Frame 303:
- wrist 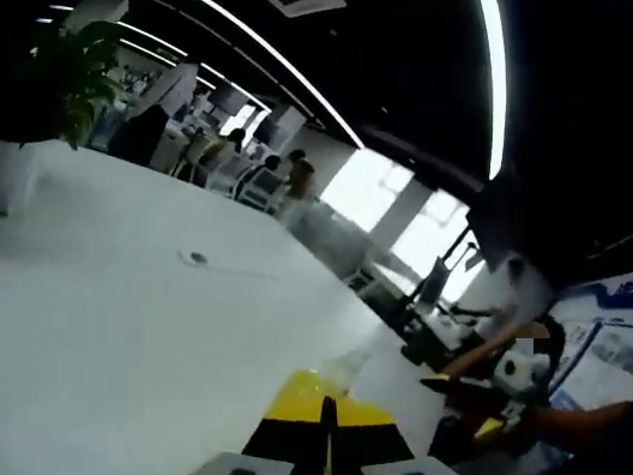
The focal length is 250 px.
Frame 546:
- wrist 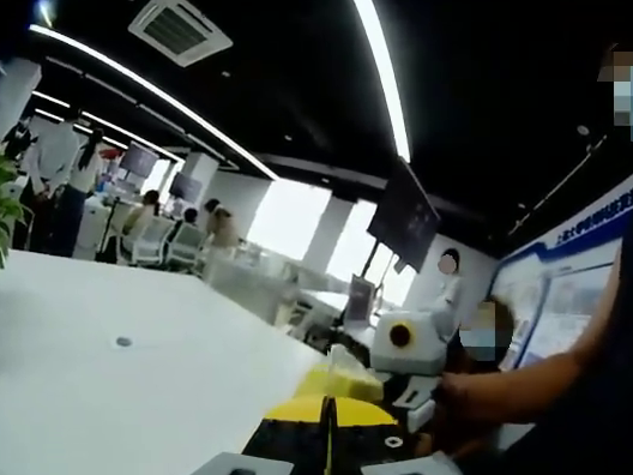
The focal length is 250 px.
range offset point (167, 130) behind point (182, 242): 2.08 meters.
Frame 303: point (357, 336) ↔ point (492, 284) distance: 4.31 meters.
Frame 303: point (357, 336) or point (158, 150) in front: Point (357, 336).
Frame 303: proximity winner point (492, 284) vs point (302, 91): Point (492, 284).
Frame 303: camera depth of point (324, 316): 0.64 meters.
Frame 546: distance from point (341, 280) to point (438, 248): 1.98 meters.
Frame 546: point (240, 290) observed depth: 1.25 meters.
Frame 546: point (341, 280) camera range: 4.84 meters.
